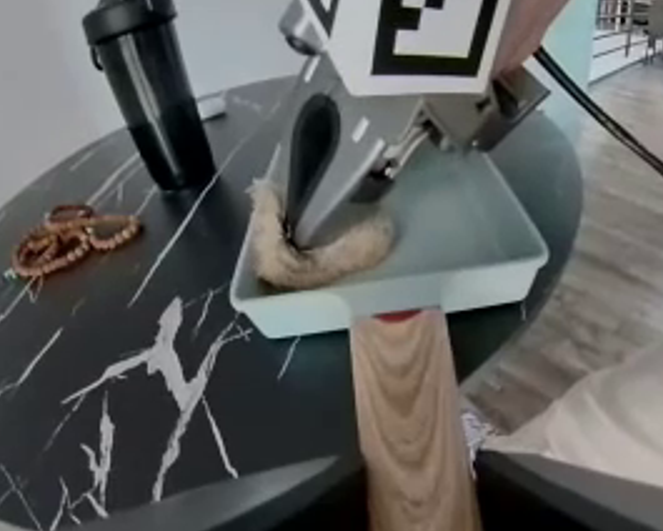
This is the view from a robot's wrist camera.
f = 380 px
the pan near column 456, row 249 → the surface at column 589, row 256 length ... 47.7 in
the scrubber near column 336, row 259 depth (from camera) ... 9.3 in
further back: the wooden handle near column 416, row 482 or the surface at column 589, row 256 ... the surface at column 589, row 256
farther of the black bottle near column 148, row 73 and the pan near column 456, row 249 ... the black bottle
